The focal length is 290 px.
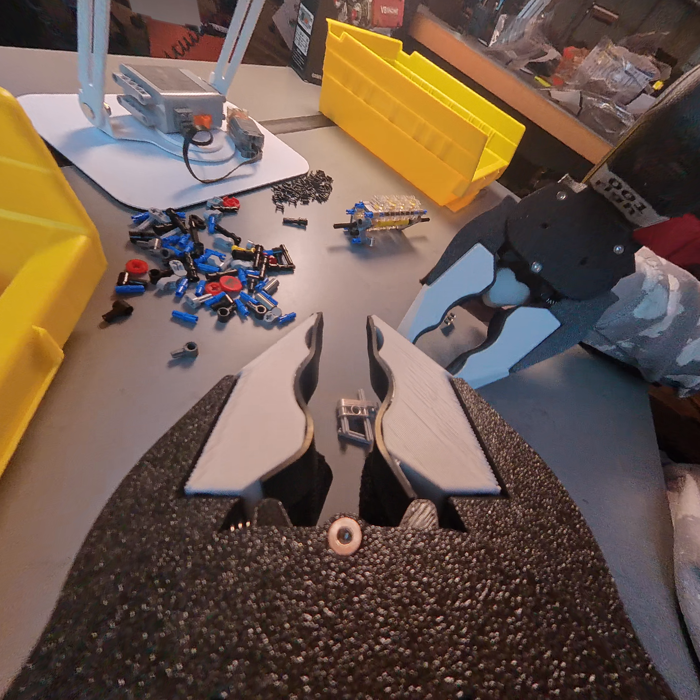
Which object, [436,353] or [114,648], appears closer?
[114,648]

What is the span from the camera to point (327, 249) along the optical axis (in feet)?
0.972

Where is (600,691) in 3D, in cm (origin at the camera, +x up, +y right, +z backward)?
(-4.3, 3.2, -3.7)

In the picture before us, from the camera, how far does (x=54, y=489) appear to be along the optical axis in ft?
0.428

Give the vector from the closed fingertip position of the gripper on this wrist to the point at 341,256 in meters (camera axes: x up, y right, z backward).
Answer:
(0.080, -0.009, -0.145)

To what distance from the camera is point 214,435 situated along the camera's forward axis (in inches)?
2.97

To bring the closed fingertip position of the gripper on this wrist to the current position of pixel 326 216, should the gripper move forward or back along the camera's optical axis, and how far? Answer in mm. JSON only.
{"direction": "forward", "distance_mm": 173}

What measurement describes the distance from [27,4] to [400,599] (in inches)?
74.95

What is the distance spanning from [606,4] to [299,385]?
21.199 feet

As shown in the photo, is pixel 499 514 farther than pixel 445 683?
Yes

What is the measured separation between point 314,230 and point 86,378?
0.228m

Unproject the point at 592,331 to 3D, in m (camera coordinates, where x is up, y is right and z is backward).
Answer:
(0.019, 0.250, -0.303)

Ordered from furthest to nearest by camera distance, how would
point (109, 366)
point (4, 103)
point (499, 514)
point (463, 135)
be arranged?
point (463, 135) > point (109, 366) > point (4, 103) > point (499, 514)

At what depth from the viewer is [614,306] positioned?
25.8 cm

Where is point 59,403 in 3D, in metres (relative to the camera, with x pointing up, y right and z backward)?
(-0.027, -0.146, -0.148)

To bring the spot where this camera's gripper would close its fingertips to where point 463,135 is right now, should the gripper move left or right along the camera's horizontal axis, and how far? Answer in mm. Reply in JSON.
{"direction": "right", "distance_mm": 146}

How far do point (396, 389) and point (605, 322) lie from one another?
292 millimetres

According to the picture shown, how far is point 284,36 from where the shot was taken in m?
2.448

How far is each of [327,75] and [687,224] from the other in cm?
100.2

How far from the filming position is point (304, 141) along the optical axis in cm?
40.6

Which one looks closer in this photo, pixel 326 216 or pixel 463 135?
pixel 326 216

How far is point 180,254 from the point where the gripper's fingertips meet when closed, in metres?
0.154

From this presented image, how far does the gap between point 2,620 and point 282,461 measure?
0.451 feet

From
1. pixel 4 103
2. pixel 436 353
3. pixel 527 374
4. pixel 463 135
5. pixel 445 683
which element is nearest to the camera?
pixel 445 683

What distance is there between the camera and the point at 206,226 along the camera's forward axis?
24.8cm

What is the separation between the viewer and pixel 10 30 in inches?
41.85

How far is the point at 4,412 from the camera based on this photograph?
0.357 feet
